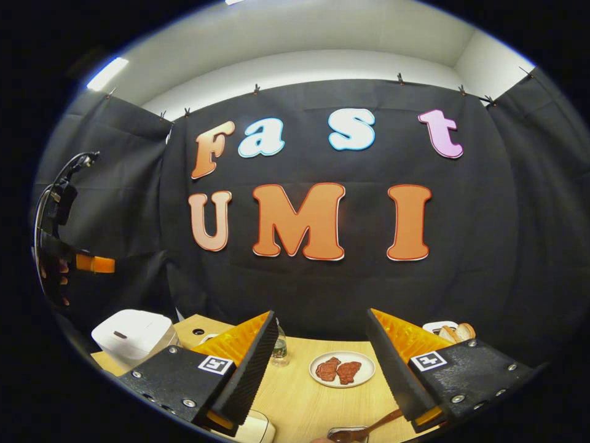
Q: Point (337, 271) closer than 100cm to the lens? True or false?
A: true
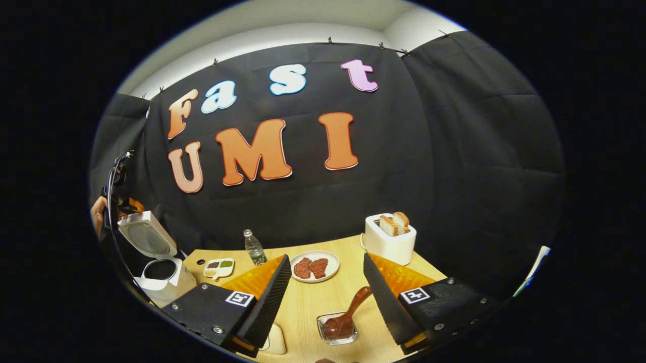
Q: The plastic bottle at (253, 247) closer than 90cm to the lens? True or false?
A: true
